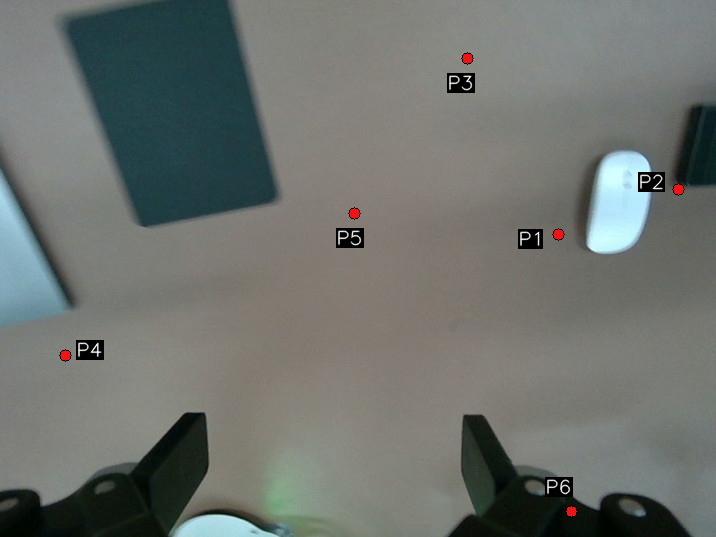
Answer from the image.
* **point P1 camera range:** 495 mm
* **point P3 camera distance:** 424 mm
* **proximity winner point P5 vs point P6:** Point P6
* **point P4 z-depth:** 539 mm
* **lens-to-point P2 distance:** 479 mm
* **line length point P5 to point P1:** 236 mm
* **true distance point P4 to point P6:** 609 mm
